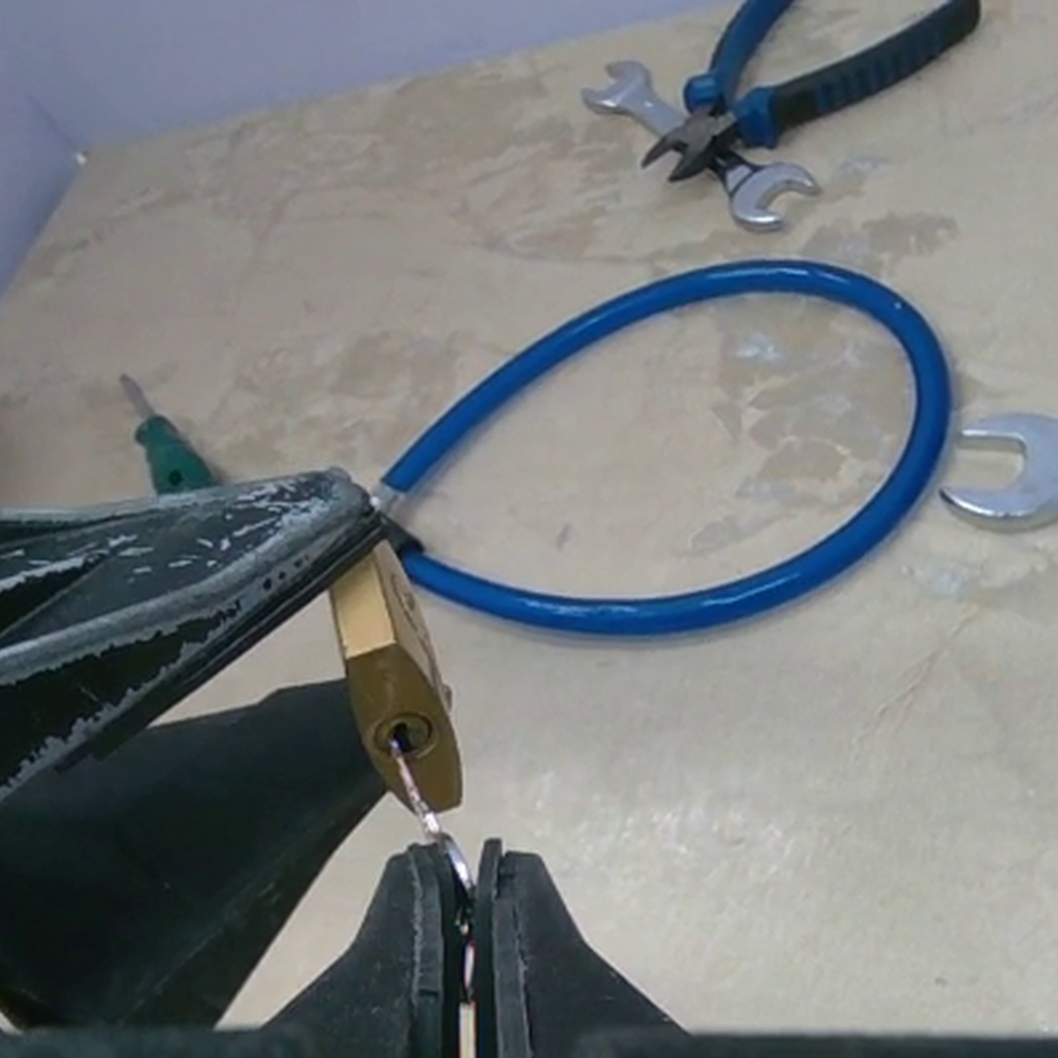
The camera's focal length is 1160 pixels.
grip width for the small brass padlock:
0.012 m.
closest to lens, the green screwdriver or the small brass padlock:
The small brass padlock.
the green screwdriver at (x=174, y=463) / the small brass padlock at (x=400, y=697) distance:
0.418 m.
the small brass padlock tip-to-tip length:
0.038 m.
